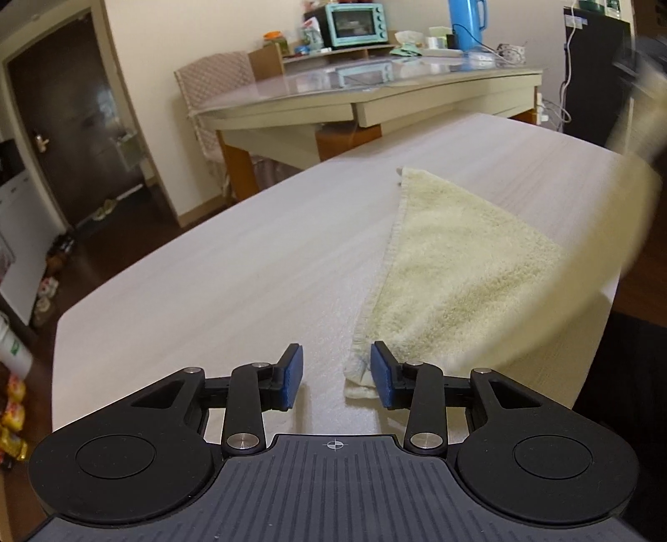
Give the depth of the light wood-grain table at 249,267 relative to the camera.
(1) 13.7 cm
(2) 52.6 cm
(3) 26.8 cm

3

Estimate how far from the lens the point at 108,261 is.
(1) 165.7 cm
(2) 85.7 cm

1

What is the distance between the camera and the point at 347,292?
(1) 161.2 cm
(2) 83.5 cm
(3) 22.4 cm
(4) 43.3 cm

3

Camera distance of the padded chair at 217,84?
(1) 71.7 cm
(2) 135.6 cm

2

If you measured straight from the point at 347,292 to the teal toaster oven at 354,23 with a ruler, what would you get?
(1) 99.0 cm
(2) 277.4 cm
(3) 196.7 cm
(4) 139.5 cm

3

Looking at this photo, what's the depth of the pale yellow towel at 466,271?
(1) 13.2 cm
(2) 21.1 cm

2

